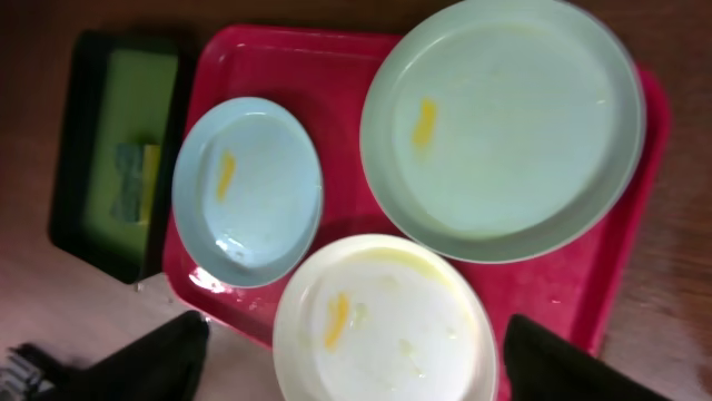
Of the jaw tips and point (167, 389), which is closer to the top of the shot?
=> the jaw tips
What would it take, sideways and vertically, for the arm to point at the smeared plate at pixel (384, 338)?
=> 2.6 centimetres right, then 16.2 centimetres down
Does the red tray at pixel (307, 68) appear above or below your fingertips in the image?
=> above
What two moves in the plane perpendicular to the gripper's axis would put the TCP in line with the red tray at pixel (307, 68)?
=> 4.6 centimetres left, then 4.1 centimetres up
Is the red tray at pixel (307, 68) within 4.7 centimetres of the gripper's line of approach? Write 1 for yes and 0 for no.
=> 0
